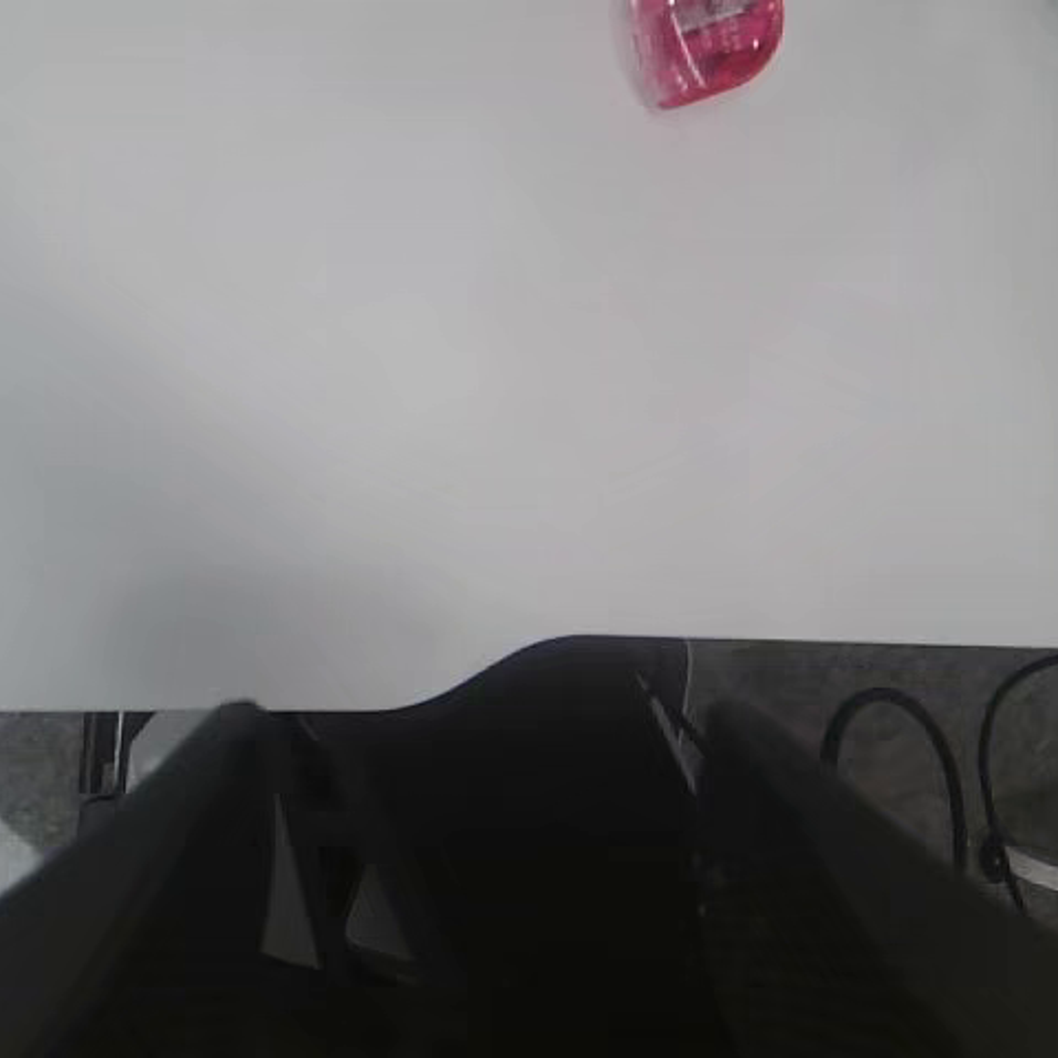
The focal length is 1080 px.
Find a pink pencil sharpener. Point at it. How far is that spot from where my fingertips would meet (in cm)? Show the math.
Where the fingertips would meet: pixel (488, 778), depth ≈ 12.0 cm
Pink pencil sharpener: pixel (699, 49), depth ≈ 29.3 cm
Ahead = object depth - fingertip depth = 29.3 - 12.0 = 17.3 cm
Right of the fingertips ≈ 6.0 cm
Down from the fingertips ≈ -15.1 cm
Total distance = sqrt(ahead^2 + right^2 + down^2) = sqrt(17.3^2 + 6.0^2 + (-15.1)^2) = 23.7 cm
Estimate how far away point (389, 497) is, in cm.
30.4
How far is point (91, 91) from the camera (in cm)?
26.5
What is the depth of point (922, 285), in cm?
34.7
